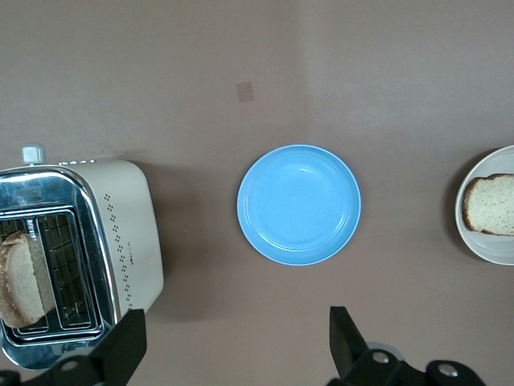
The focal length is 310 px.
What lateral offset do the fingertips have to make up to be aligned with the blue plate at (x=299, y=197)? Report lengths in cm. Answer: Right by 7.5 cm
What lateral offset do the fingertips have to make up to be aligned with the toaster at (x=86, y=209)? Report lengths in cm. Answer: Left by 18.4 cm
